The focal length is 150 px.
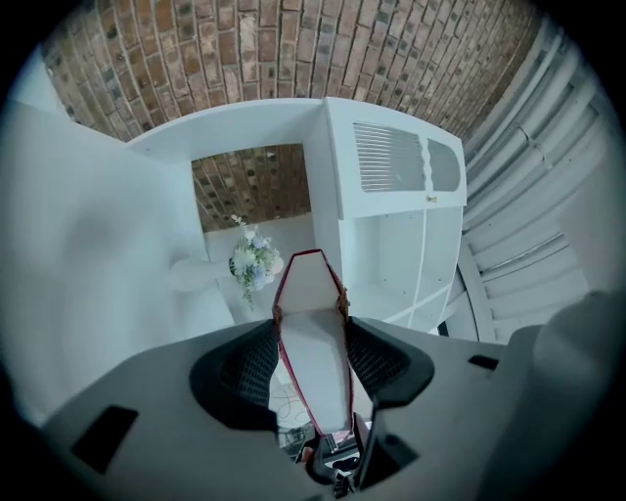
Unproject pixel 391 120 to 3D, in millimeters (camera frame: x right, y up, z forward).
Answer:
(222, 362, 311)

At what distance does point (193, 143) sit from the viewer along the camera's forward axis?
12.35 inches

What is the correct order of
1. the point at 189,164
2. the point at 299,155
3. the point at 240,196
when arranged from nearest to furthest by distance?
1. the point at 189,164
2. the point at 299,155
3. the point at 240,196

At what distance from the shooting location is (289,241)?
3.537 ft

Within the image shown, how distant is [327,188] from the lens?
0.382 m

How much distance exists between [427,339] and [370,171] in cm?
37.9

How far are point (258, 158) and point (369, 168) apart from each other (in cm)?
54.2

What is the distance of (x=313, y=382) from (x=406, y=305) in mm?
613

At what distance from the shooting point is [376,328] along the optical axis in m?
0.072

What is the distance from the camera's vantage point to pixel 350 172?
1.046 ft

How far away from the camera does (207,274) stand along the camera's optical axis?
0.381 metres

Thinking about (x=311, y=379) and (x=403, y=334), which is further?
(x=311, y=379)

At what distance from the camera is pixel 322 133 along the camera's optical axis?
32.5cm

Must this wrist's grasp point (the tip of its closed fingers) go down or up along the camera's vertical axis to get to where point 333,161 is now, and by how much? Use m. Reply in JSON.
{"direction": "up", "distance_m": 0.255}

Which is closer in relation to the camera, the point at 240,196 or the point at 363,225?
the point at 363,225

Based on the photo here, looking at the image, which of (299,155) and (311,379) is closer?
(311,379)

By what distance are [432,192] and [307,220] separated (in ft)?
2.894

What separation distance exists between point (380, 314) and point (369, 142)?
588 millimetres

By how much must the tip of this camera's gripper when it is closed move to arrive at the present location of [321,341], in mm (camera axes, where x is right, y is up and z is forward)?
(-3, -9, -22)

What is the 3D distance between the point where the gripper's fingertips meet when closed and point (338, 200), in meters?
0.283

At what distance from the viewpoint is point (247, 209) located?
0.925 m

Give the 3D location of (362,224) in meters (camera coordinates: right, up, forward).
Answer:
(0.226, 0.110, 0.657)

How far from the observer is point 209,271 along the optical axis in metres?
0.383

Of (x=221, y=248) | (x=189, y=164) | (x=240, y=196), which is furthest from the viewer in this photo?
(x=221, y=248)

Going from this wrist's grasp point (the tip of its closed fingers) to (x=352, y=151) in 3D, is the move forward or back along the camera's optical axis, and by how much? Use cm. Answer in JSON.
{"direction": "forward", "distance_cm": 19.8}

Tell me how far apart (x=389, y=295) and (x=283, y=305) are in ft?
2.265

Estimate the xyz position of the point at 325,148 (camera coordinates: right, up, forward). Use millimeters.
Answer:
(30, 255, 333)
